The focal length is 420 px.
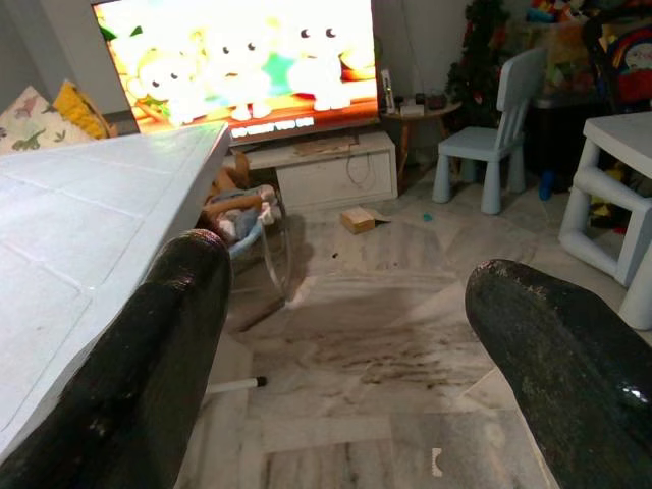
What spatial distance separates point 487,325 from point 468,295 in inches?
0.48

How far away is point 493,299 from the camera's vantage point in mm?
91

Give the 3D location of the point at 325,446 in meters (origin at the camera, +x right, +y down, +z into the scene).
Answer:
(-0.010, 0.482, 0.971)

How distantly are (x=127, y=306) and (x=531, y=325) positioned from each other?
0.073m

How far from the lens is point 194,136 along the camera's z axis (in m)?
0.812

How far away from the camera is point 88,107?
57.12 inches

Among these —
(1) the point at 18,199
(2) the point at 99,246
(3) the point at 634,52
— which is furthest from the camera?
(3) the point at 634,52

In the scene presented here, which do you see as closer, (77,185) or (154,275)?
(154,275)

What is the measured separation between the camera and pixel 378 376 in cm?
111.7

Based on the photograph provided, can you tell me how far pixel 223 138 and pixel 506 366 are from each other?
2.606 feet

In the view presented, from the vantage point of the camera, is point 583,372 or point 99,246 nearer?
point 583,372

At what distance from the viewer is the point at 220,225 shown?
1.335 meters

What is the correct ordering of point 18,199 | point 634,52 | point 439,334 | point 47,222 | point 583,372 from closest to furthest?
point 583,372, point 47,222, point 18,199, point 439,334, point 634,52

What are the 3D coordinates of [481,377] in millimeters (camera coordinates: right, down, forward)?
(391, 351, 1067)

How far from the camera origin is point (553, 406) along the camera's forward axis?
0.237 ft

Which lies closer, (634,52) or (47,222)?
(47,222)

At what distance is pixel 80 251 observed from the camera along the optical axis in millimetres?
443

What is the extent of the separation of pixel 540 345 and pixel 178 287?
6.6cm

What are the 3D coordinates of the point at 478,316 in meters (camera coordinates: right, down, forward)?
(0.036, 0.018, 0.100)

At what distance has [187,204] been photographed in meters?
0.541

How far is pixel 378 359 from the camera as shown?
1.169 meters

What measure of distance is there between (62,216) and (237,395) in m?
0.756
